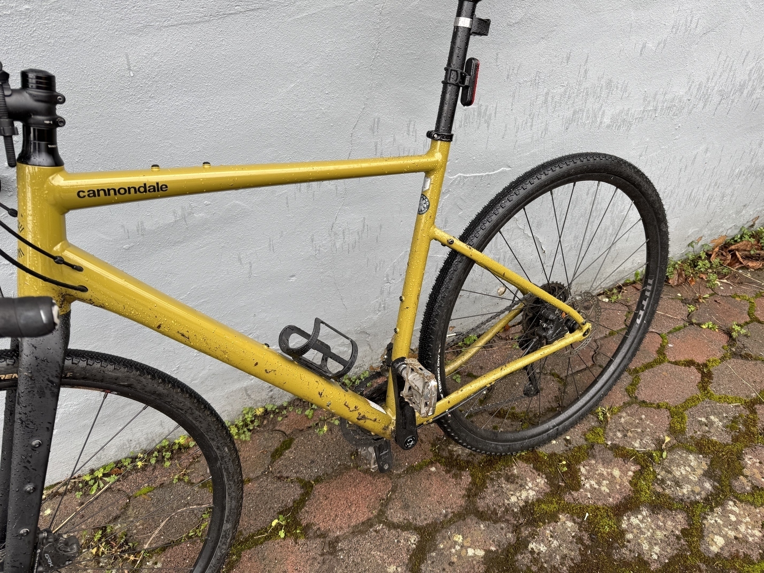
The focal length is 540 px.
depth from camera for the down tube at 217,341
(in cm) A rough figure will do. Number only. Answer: 90
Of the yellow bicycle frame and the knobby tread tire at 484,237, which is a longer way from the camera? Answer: knobby tread tire
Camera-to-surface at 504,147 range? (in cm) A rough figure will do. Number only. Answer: 142
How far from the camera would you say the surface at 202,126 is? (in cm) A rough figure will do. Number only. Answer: 109
